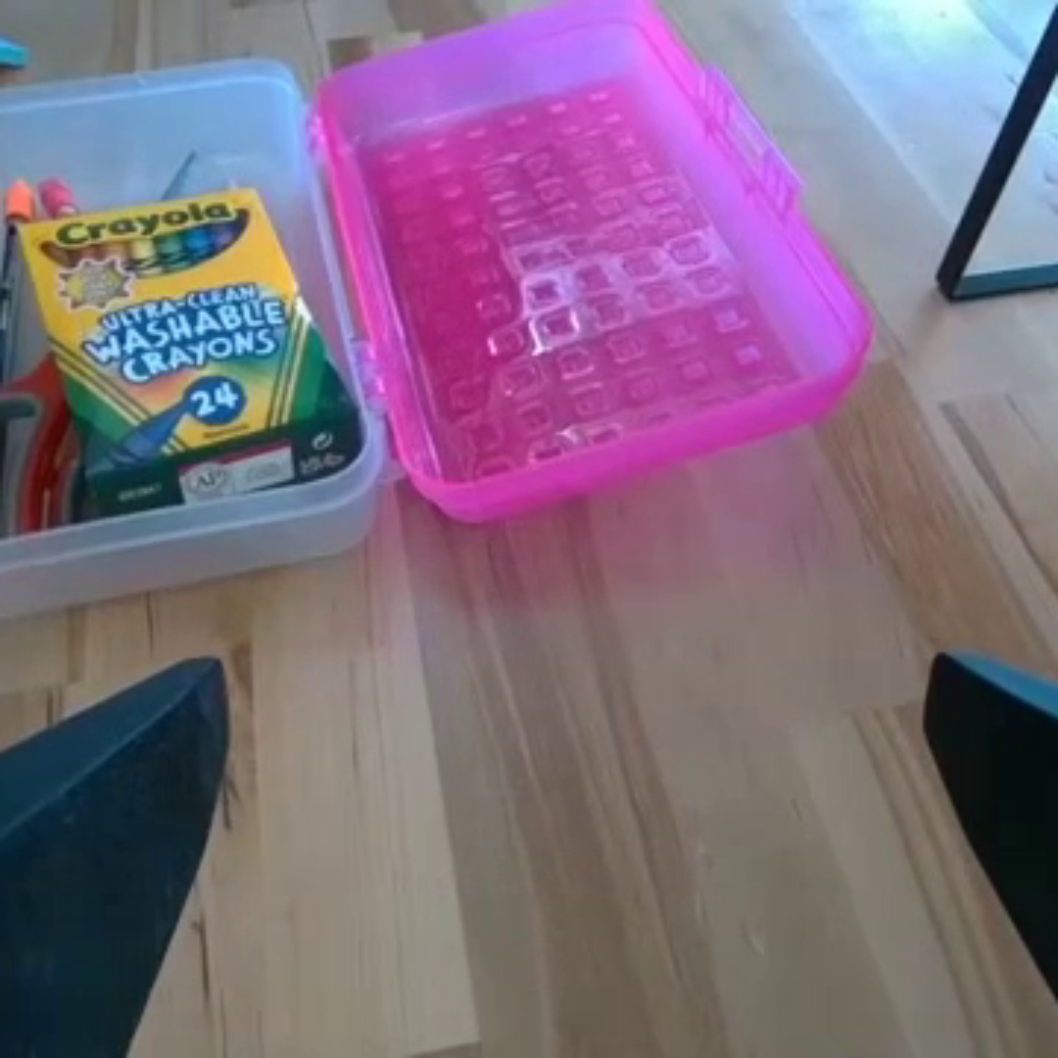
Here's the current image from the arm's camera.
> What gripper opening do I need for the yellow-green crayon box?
67 mm
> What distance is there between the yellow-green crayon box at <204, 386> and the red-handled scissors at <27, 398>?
66 mm
